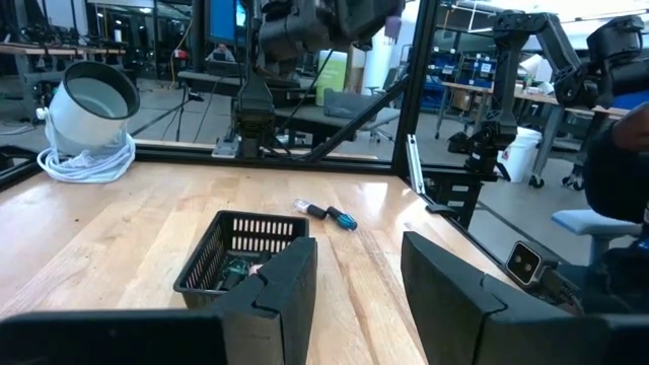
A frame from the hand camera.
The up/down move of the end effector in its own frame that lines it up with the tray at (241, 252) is 17.4 cm down.
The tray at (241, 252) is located 35.1 cm from the end effector's fingertips.
